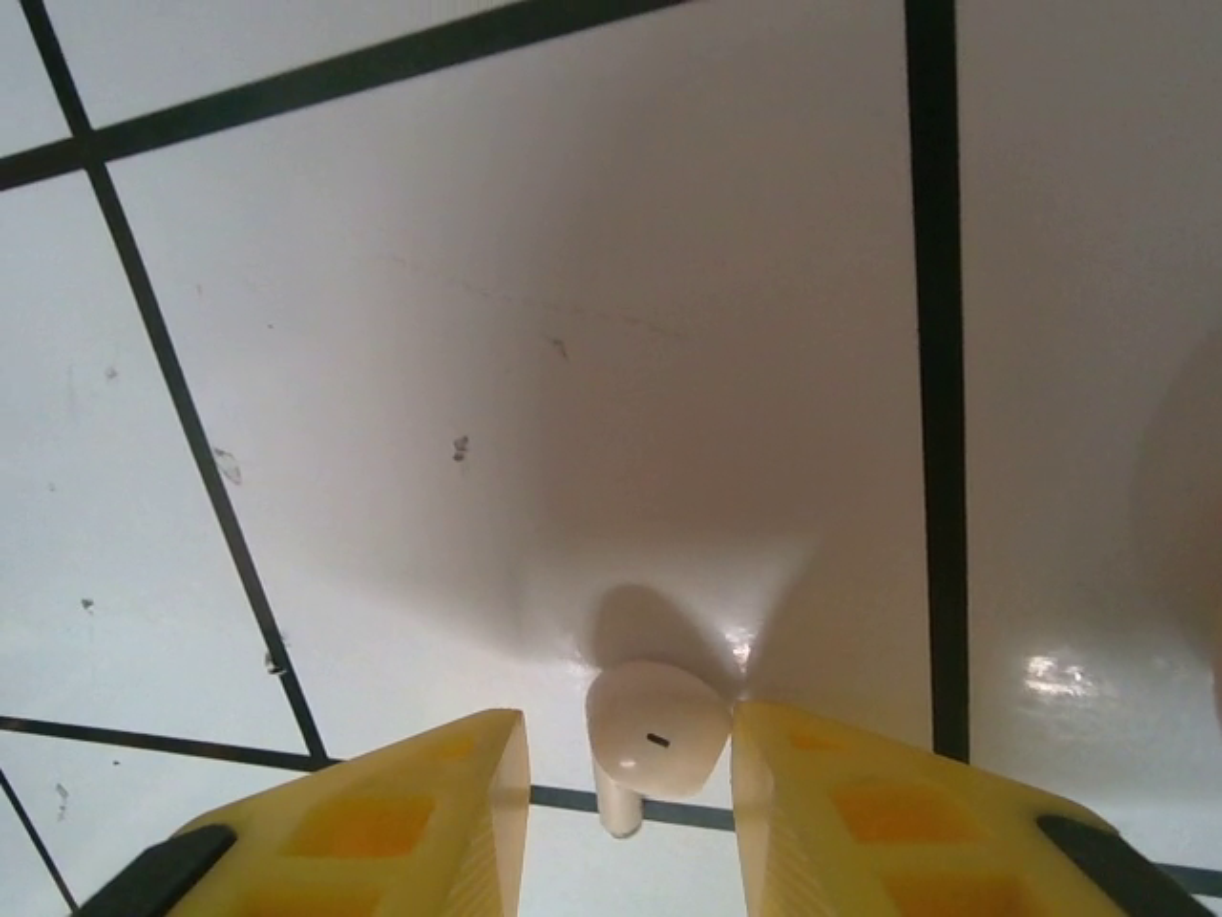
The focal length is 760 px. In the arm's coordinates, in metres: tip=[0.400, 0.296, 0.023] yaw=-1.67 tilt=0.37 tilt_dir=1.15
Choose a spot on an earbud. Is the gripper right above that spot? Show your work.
Earbud: at (659, 725)
Where the gripper would land: (627, 744)
Offset right in the picture ≈ 0.004 m
Offset up in the picture ≈ 0.003 m
Picture right, in the arm's axes = (cos(yaw), sin(yaw)) = (cos(-1.67), sin(-1.67)) = (-0.099, -0.995)
Picture up, in the arm's axes = (-sin(yaw), cos(yaw)) = (0.995, -0.099)
Move = offset right × picture right + offset up × picture up = 0.004 × (-0.099, -0.995) + 0.003 × (0.995, -0.099) = (0.003, -0.004) m
Goal = tip + move = (0.400, 0.296) + (0.003, -0.004) = (0.403, 0.292) m
Length of the move = √(0.003² + (-0.004)²) = 0.005 m
Lined up (within 0.02 m)? 0.005 < 0.02, so yes
